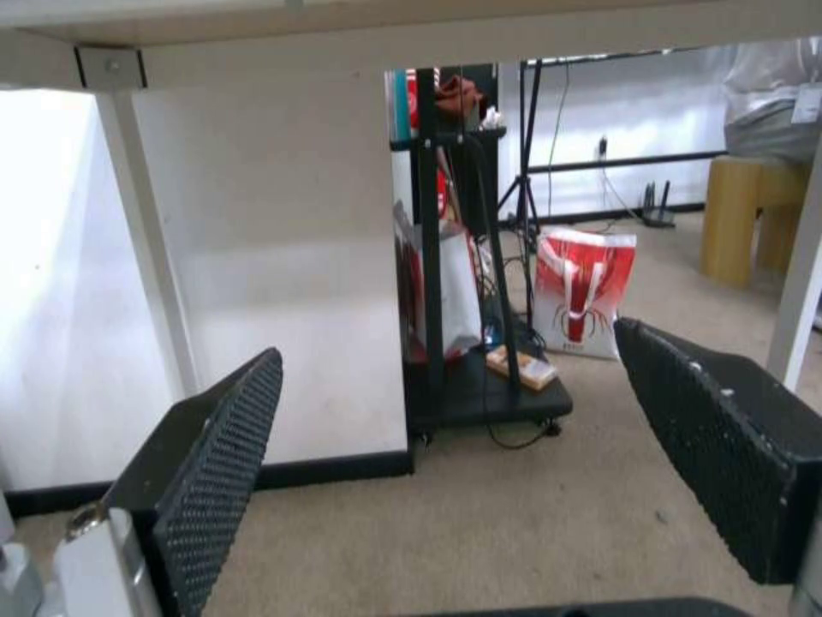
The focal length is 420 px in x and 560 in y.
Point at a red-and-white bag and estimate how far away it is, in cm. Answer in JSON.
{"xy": [583, 268], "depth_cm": 129.9}
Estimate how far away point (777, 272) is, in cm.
190.1
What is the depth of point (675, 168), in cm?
284.4
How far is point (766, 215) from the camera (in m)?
1.881
